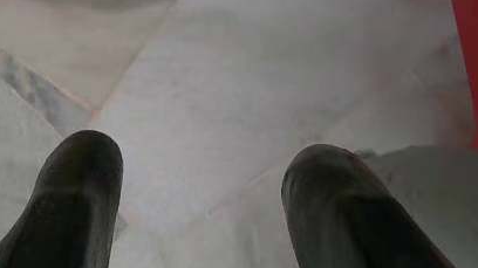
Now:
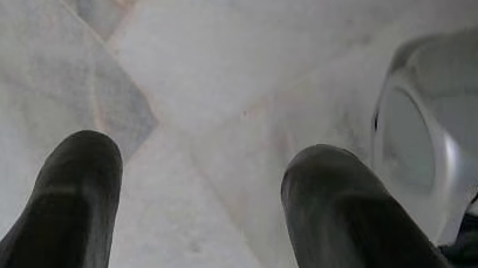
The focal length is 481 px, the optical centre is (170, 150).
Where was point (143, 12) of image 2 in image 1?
[109, 117]
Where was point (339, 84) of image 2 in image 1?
hidden
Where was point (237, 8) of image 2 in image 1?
[197, 111]
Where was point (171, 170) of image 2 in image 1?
out of view
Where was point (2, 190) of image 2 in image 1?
out of view
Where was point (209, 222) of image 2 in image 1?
out of view
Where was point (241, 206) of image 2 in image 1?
out of view
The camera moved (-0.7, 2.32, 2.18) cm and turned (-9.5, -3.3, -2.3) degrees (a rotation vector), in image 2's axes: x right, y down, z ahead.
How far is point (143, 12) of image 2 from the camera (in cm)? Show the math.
Same point in image 1: (109, 117)
Lens distortion: small
Corrected for the turn = (109, 117) rotated by (9.5, 3.3, 2.3) degrees = (139, 34)
Parallax in y = 34 − 12 = 22 px
Pixels from centre = 34 − 150 = -116 px
Depth = (focal length × move down − pixels from centre × move ahead) ÷ parallax = (481 × 2.32 − (-116) × 2.18) ÷ 22 = (1115.92 − (-252.88)) ÷ 22 = 1368.8 ÷ 22 = 62.2 cm
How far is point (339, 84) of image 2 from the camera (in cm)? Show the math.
Same point in image 1: hidden, so can't triangulate
Estimated depth ≈ 55.9 cm
